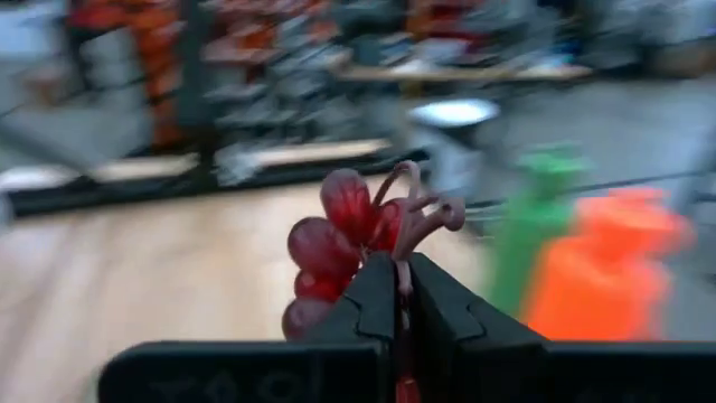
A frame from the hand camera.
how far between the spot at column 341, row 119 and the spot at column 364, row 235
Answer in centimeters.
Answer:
291.0
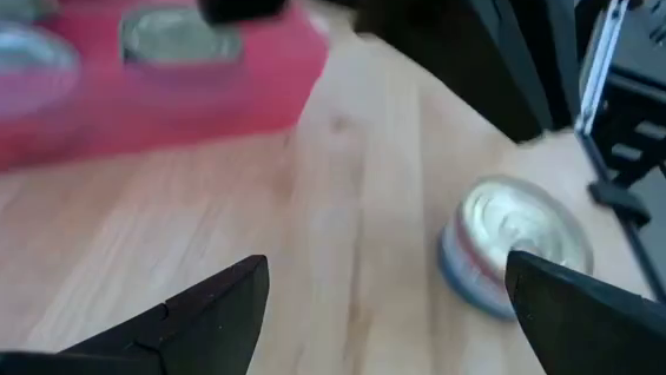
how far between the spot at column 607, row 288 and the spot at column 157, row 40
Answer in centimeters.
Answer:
26.3
